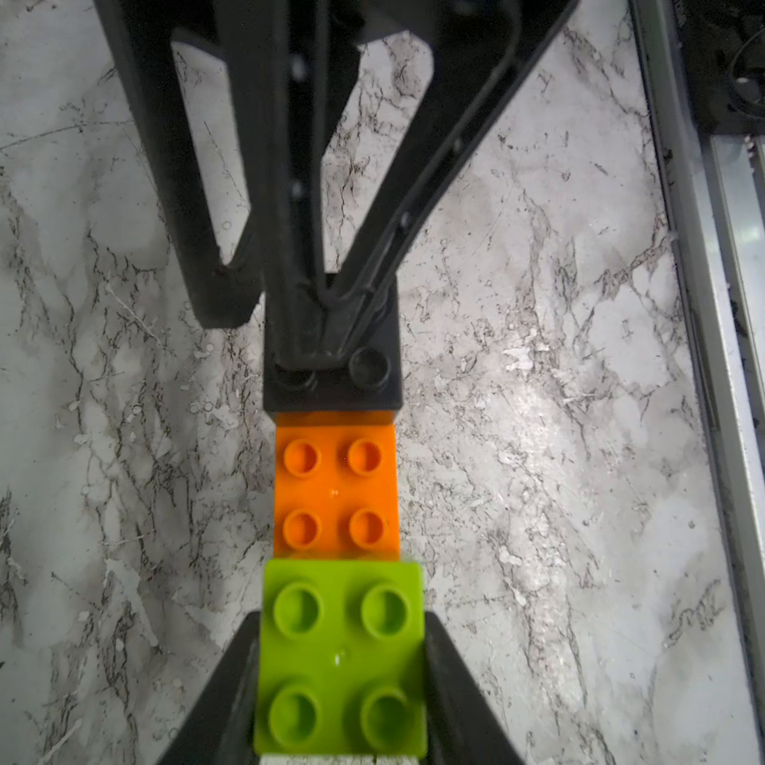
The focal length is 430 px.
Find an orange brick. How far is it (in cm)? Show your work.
Position in the image: (335, 484)
Endpoints: (274, 491), (396, 491)
Size in pixels = 396 - 274 = 122 px
Actual size ≈ 2.8 cm
Distance = focal length · actual size / size in pixels = 430 · 2.8 / 122 = 9.9 cm
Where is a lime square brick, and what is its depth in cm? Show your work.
Position in the image: (339, 692)
Endpoints: (260, 656), (423, 658)
Size in pixels = √((423 - 260)² + (658 - 656)²) = 163 px
Actual size ≈ 3.0 cm
Distance = focal length · actual size / size in pixels = 430 · 3.0 / 163 = 7.9 cm
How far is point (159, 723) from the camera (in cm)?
19.8
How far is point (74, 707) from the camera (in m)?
0.198
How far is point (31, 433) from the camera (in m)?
0.225
